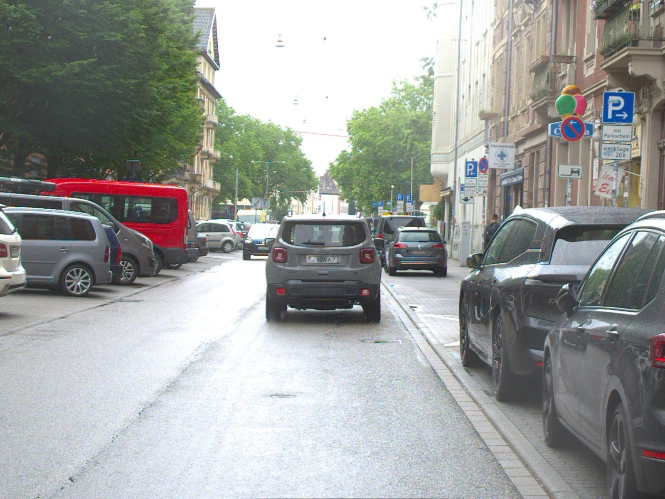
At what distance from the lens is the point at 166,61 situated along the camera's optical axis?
145ft

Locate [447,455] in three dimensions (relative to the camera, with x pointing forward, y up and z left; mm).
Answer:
(9389, -1352, -762)

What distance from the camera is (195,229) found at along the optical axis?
127 feet

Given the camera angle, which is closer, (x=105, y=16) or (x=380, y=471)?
(x=380, y=471)

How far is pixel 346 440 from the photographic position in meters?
10.00

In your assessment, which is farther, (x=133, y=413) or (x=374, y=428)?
(x=133, y=413)

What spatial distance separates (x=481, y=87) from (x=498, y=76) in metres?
8.31

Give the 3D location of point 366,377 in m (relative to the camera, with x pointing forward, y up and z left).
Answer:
(14.12, -1.26, -0.34)

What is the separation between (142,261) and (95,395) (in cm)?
2084

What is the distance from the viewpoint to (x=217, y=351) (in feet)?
54.9

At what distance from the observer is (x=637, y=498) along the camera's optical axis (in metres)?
6.65

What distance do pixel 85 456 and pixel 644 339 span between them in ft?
13.3

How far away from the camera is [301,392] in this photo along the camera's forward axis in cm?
1273

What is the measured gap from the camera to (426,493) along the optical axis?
811 cm

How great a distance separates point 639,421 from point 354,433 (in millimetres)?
4111

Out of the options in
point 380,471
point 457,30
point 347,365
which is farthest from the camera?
point 457,30

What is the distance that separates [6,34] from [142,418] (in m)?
31.1

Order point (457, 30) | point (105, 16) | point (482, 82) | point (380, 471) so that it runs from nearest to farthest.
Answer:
1. point (380, 471)
2. point (105, 16)
3. point (482, 82)
4. point (457, 30)

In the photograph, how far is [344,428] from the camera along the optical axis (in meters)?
10.6

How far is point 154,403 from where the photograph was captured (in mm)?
11975

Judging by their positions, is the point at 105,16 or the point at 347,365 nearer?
the point at 347,365

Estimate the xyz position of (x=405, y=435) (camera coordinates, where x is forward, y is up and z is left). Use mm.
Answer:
(10343, -1342, -530)

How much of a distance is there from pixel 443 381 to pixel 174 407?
10.5 feet
